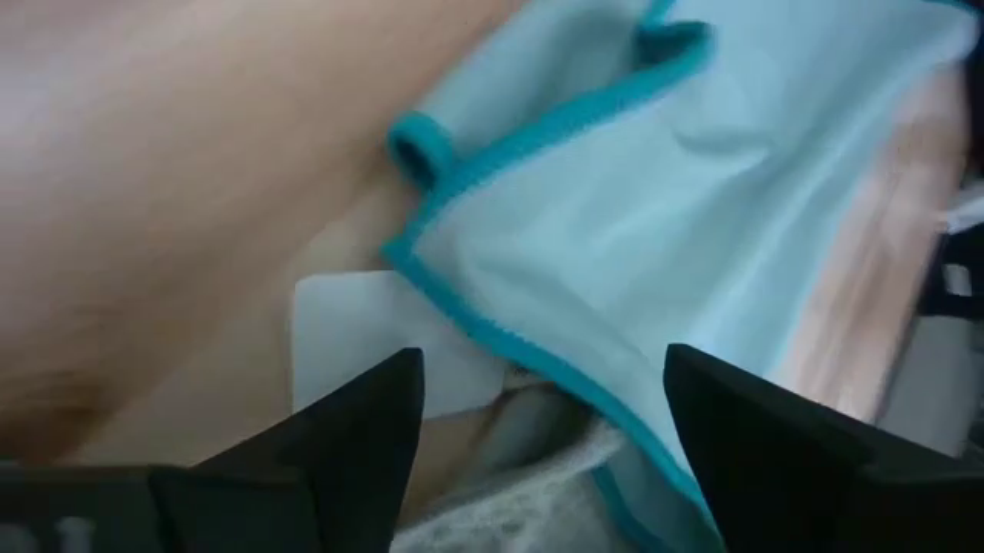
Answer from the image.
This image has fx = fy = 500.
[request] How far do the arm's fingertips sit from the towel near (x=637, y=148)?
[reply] Around 81mm.
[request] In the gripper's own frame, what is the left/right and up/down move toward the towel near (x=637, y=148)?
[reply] Right: 33mm, up: 42mm.
